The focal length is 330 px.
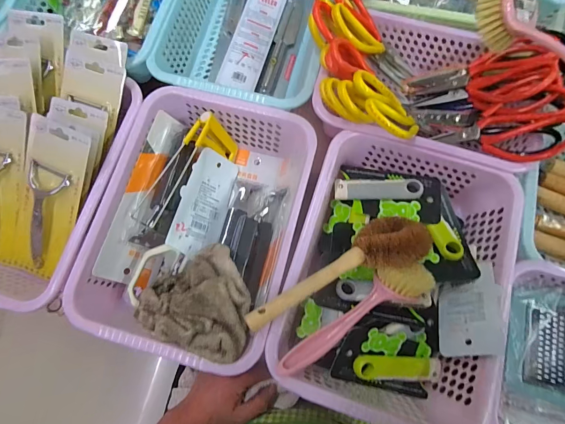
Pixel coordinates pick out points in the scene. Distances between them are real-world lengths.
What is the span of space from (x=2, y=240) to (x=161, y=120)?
0.29 m

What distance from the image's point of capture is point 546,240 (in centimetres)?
49.3

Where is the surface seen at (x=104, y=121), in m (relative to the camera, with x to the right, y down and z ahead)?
(-0.246, -0.124, 0.438)

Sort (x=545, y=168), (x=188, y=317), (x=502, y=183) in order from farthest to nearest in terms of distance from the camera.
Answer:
(x=545, y=168), (x=502, y=183), (x=188, y=317)

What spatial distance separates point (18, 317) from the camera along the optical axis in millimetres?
1034

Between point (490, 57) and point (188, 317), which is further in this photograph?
point (490, 57)

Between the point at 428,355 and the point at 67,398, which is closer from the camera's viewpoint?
the point at 428,355

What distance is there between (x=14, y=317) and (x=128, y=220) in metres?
0.94

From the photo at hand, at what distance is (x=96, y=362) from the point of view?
129.1cm

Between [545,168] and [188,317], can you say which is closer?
[188,317]

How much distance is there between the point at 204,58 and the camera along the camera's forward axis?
58.3cm

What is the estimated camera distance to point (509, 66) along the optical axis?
19.27 inches

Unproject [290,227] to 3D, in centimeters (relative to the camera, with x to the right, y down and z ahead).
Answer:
(0.7, 2.0, 42.5)

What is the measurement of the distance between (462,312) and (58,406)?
4.722 ft

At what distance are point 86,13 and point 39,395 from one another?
1.30m

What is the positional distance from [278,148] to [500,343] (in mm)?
371

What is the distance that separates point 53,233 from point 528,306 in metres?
0.63

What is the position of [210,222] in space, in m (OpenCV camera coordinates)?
(-0.108, 0.015, 0.483)

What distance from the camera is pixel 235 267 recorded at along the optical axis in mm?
404

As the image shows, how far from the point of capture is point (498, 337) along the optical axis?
0.39 meters

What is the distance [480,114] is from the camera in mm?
494

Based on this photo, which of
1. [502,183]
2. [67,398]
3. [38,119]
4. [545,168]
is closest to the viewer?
[38,119]

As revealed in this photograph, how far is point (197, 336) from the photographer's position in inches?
14.52
